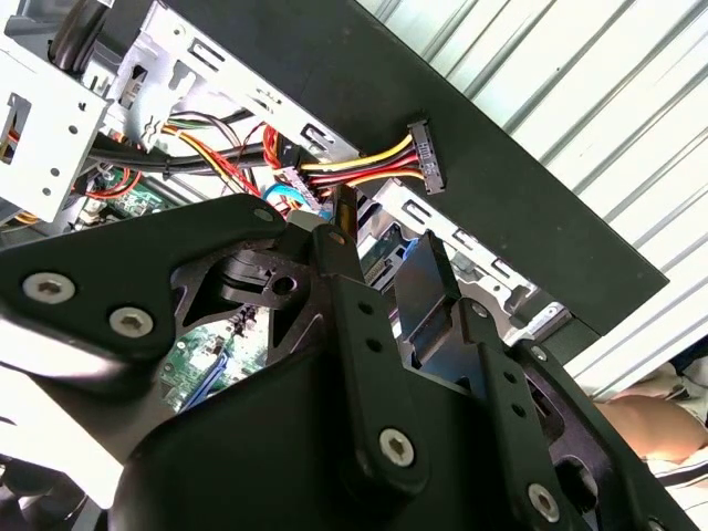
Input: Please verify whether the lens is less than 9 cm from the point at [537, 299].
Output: no
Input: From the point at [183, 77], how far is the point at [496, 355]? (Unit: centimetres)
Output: Roughly 23.1 cm.
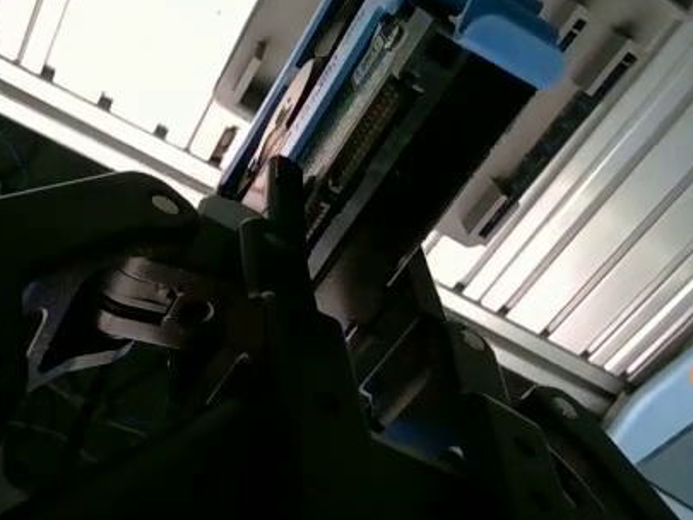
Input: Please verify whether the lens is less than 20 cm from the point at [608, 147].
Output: no
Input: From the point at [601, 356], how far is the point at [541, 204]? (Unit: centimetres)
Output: Roughly 14.2 cm.
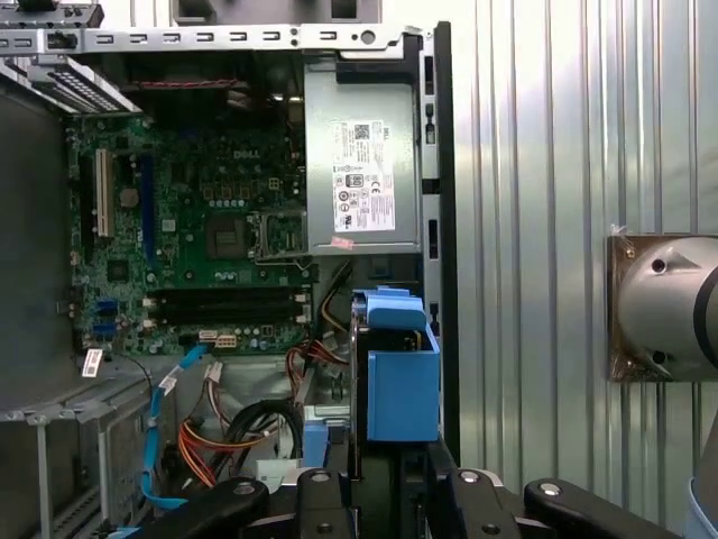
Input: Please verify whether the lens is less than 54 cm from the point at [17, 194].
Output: yes
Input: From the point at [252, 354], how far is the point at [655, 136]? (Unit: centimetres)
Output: Roughly 48.8 cm.
